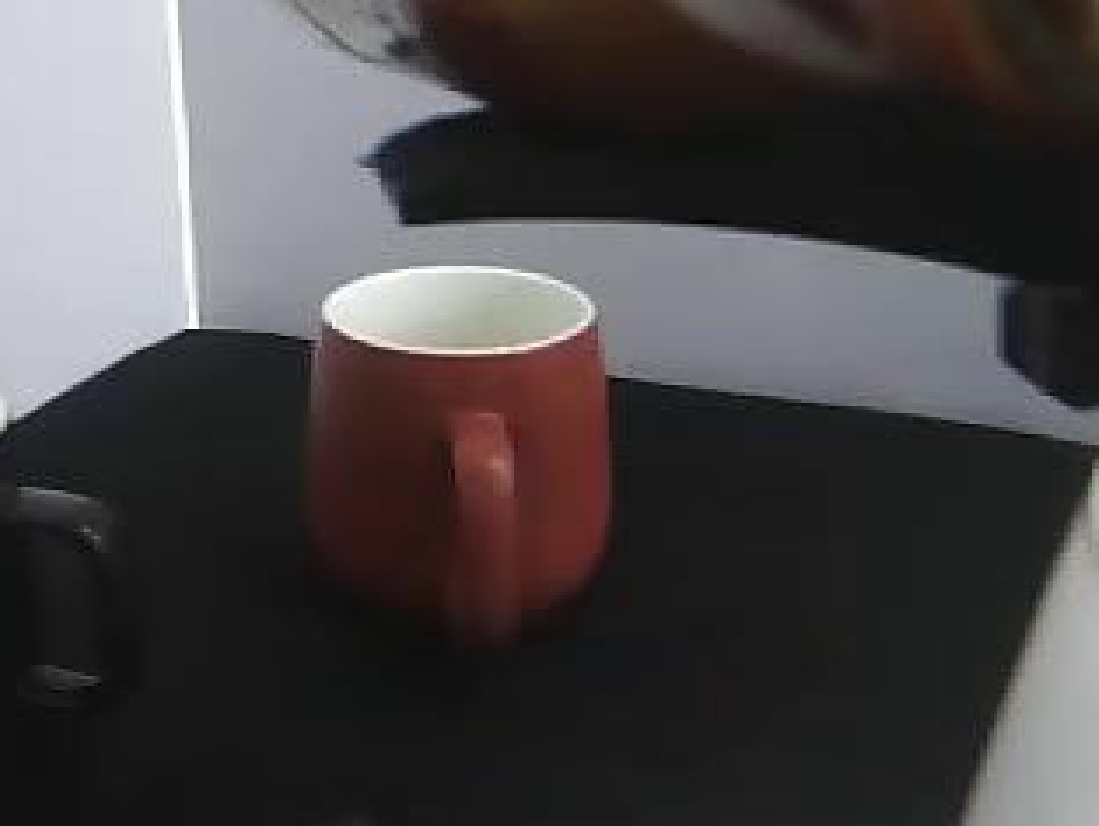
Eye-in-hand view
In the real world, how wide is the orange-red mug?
86 millimeters
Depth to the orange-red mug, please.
459 millimeters
